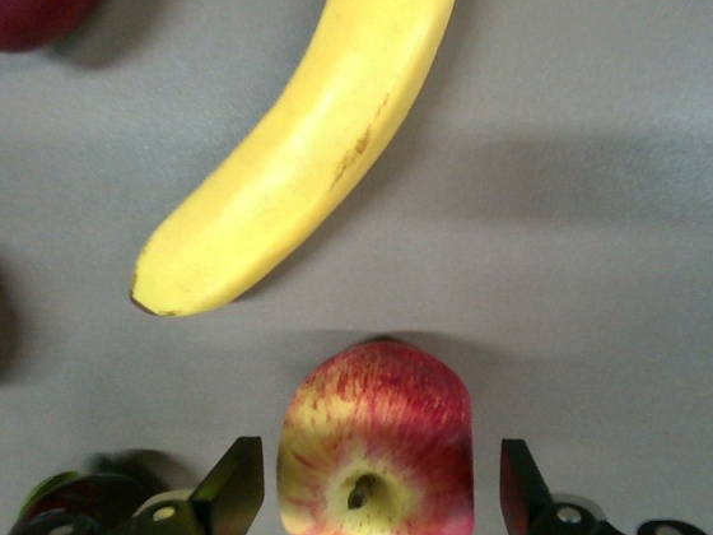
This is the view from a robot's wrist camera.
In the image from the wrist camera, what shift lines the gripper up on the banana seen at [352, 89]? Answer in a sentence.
For a straight-on approach to the banana, shift the end effector 0.7 cm left and 12.1 cm up.
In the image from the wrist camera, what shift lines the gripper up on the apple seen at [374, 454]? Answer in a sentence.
For a straight-on approach to the apple seen at [374, 454], shift the end effector 0.0 cm left and 1.6 cm up.
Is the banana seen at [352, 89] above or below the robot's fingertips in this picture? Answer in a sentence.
The banana seen at [352, 89] appears above the robot's fingertips in the picture.
